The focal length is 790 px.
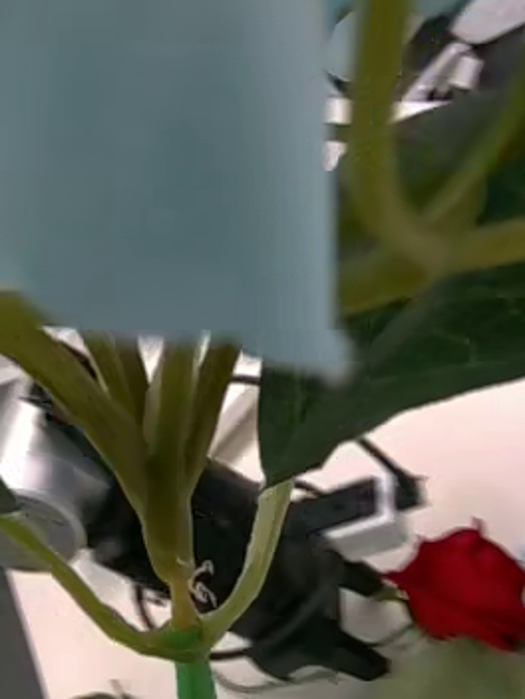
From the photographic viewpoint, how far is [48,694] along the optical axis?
0.72 metres

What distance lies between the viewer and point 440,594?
438 mm

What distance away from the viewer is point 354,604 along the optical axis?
21.59 inches

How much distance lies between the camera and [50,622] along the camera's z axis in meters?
0.79

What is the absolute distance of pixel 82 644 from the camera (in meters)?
0.73

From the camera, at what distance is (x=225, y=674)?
587mm
